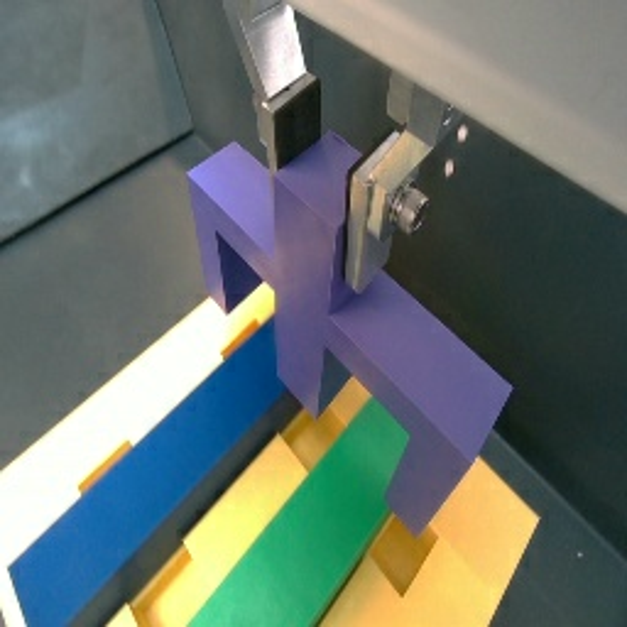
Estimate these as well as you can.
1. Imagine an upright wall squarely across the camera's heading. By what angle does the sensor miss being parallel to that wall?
51°
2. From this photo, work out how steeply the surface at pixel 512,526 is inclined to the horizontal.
1°
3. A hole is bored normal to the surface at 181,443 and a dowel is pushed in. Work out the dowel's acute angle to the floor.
87°
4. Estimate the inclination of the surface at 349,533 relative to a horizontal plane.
0°
